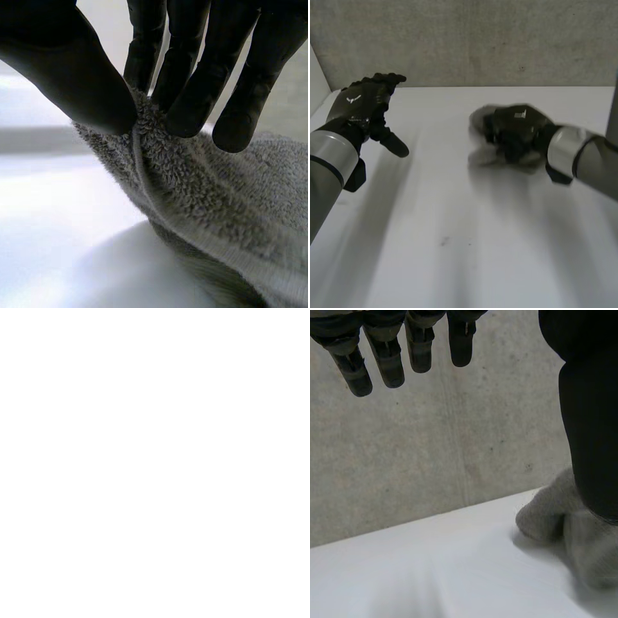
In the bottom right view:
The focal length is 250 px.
Looking at this photo, would you say the spot at pixel 468,604 is nearer to the camera than the spot at pixel 493,350?
1. No
2. Yes
Answer: 2.
Looking at this photo, would you say the spot at pixel 519,556 is nearer to the camera than the spot at pixel 495,523?
1. No
2. Yes
Answer: 2.
Looking at this photo, would you say the spot at pixel 448,411 is nearer to the camera than the spot at pixel 490,579?
1. Yes
2. No
Answer: 2.
Estimate the real-world distance between the spot at pixel 448,411 and the spot at pixel 495,523.
1. 32.3 cm
2. 56.4 cm
Answer: 1.
Depth reading at the spot at pixel 447,605?
1. 74.1 cm
2. 35.2 cm
3. 155.9 cm
Answer: 2.
Between the spot at pixel 519,556 and the spot at pixel 447,605, what's the distance?
1. 30.3 cm
2. 7.5 cm
3. 15.1 cm
Answer: 3.
How far apart are the spot at pixel 468,604 and the spot at pixel 490,579 in real space, point to point?
1. 9.9 cm
2. 27.7 cm
3. 16.6 cm
4. 5.9 cm
Answer: 4.
